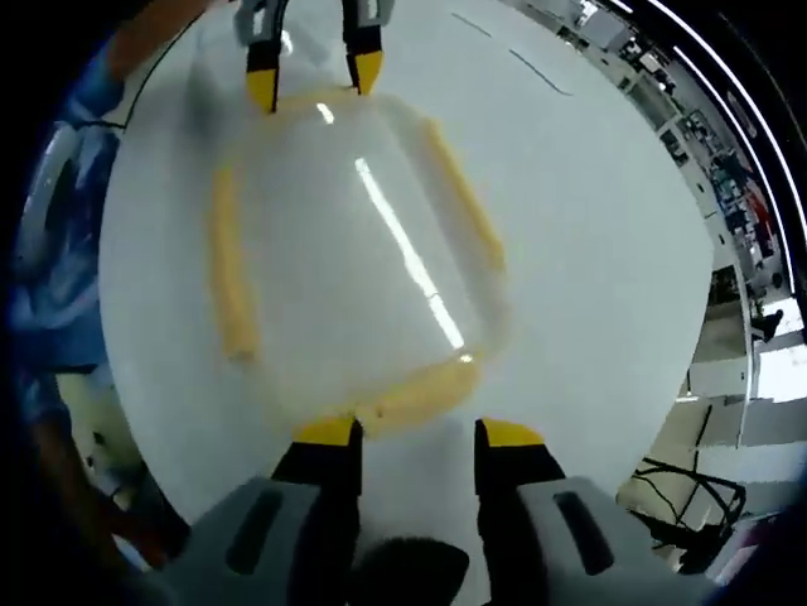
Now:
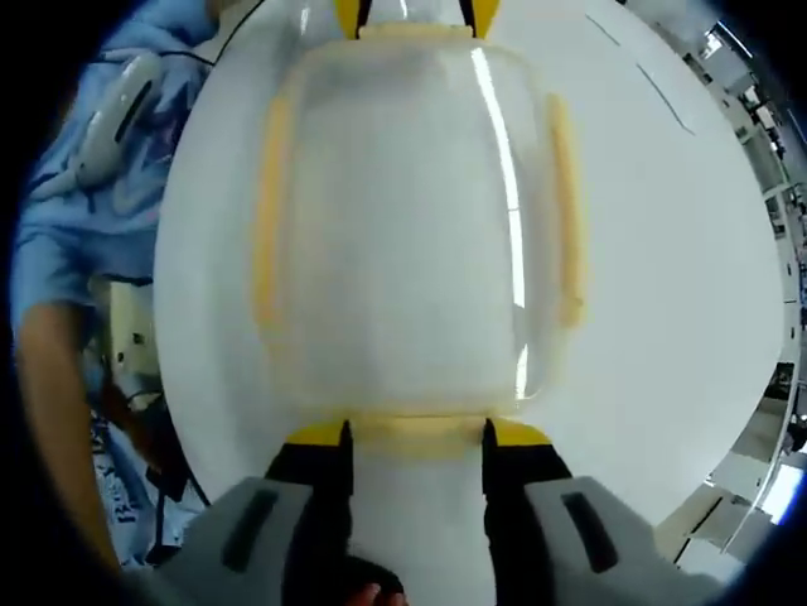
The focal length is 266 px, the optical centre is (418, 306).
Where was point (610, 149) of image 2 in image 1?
[511, 123]
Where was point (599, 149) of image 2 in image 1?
[502, 124]
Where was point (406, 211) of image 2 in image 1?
[358, 199]
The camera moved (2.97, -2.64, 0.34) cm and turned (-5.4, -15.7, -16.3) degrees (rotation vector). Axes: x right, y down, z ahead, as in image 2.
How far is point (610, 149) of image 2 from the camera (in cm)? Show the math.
Match in image 1: (511, 123)
Lens distortion: too large to triangulate
Estimated depth ≈ 13.6 cm
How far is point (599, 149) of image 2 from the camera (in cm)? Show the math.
Match in image 1: (502, 124)
Lens distortion: too large to triangulate
Estimated depth ≈ 13.6 cm
